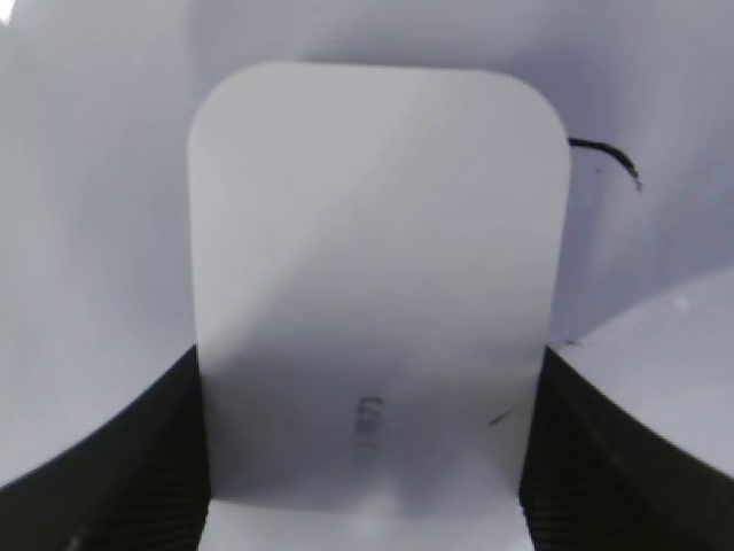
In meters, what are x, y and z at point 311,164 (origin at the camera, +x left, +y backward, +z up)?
(0.009, -0.089, 0.014)

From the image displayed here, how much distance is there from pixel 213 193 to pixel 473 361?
52 millimetres

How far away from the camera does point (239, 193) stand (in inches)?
3.59

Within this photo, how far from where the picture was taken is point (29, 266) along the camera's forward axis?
0.455ft

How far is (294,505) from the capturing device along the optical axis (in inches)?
4.29

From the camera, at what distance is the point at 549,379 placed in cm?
9.6

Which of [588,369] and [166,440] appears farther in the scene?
[588,369]

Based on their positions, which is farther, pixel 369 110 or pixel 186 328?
pixel 186 328

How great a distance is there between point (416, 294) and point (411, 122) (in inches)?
1.12

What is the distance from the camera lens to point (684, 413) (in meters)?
0.139

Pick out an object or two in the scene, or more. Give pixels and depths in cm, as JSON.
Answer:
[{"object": "short black stroke", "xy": [604, 148], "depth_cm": 11.6}, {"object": "eraser", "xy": [374, 287], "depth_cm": 9.5}]

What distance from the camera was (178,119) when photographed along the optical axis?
0.121 m

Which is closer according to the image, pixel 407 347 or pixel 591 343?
pixel 407 347

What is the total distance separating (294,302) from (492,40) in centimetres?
6.3

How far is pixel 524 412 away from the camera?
10.2 cm

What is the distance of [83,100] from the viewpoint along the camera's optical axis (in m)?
0.121

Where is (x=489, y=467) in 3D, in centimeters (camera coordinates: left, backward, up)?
(-2.2, -10.5, -4.0)

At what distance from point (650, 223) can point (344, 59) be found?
73 mm
